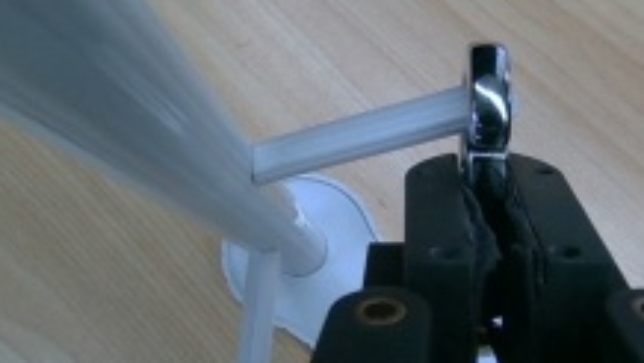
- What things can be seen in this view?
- A pale stand with a post, round base and side pegs, a shiny metal piece at the end of one peg, and the black jaws of a gripper.
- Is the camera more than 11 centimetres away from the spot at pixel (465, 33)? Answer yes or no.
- yes
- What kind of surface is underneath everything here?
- A light wood-grain surface.
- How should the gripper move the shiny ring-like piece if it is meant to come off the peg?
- Keep a firm hold on it and slide it gently straight along the peg, away from the post, without knocking the stand over.
